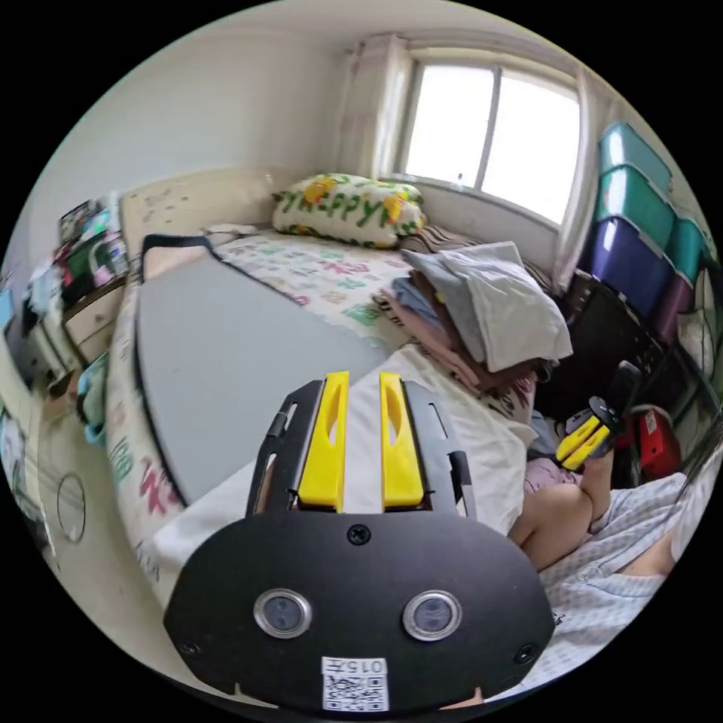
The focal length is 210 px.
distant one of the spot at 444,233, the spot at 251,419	spot at 444,233
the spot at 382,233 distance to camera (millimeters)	1200
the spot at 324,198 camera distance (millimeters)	1170
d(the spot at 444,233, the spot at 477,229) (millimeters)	339
